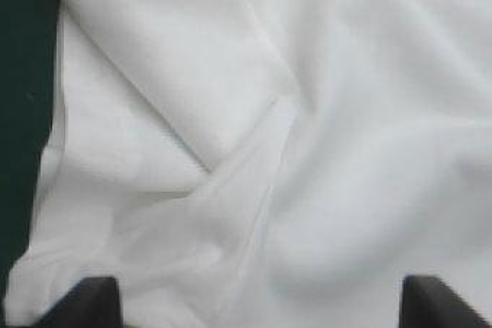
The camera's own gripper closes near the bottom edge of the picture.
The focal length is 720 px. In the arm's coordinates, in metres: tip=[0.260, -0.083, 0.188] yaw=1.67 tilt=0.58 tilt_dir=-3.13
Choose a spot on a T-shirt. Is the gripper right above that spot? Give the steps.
T-shirt: pixel (363, 57)
Spot straight below the gripper: (247, 313)
Error right in the picture ≈ 0.042 m
Error up in the picture ≈ 0.084 m
Picture right, in the arm's axes = (cos(yaw), sin(yaw)) = (cos(1.67), sin(1.67)) = (-0.099, 0.995)
Picture up, in the arm's axes = (-sin(yaw), cos(yaw)) = (-0.995, -0.099)
Move = error right × picture right + error up × picture up = 0.042 × (-0.099, 0.995) + 0.084 × (-0.995, -0.099) = (-0.088, 0.033) m
Target = tip + move = (0.260, -0.083) + (-0.088, 0.033) = (0.172, -0.050) m
Distance to move = √((-0.088)² + 0.033²) = 0.094 m
Lined up (within 0.02 m)? 0.094 ≥ 0.02, so no
